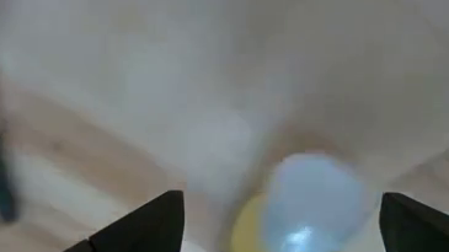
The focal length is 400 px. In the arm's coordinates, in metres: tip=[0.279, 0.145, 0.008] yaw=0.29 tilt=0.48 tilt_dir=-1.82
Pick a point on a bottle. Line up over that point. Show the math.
Bottle: pixel (297, 224)
Where the gripper would land: (285, 207)
Offset right in the picture ~ 0.004 m
Offset up in the picture ~ 0.001 m
Picture right, in the arm's axes = (cos(yaw), sin(yaw)) = (cos(0.29), sin(0.29)) = (0.958, 0.286)
Picture up, in the arm's axes = (-sin(yaw), cos(yaw)) = (-0.286, 0.958)
Move = offset right * picture right + offset up * picture up = 0.004 * (0.958, 0.286) + 0.001 * (-0.286, 0.958) = (0.004, 0.002) m
New position = tip + move = (0.279, 0.145) + (0.004, 0.002) = (0.283, 0.147) m
Distance to move = sqrt(0.004**2 + 0.002**2) = 0.004 m
Already lined up (within 0.02 m)? 0.004 < 0.02, so yes
